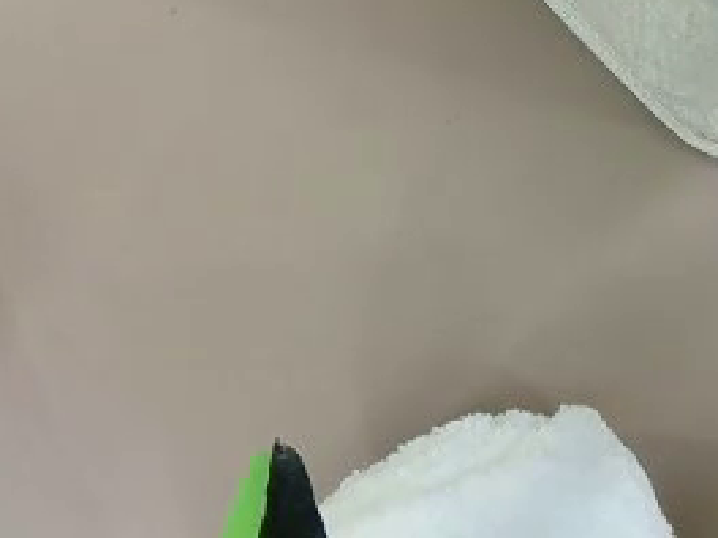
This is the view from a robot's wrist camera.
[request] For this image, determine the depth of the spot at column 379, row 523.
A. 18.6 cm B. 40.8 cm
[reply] A
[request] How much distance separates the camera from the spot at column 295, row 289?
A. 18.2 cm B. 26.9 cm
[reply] B
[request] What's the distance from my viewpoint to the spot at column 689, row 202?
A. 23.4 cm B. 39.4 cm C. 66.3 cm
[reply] A
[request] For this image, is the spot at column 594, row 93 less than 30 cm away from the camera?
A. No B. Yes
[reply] B
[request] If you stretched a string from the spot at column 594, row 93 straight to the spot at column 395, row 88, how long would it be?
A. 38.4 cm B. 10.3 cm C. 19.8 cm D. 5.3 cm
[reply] D
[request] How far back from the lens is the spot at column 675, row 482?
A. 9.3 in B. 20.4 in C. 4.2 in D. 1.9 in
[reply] A
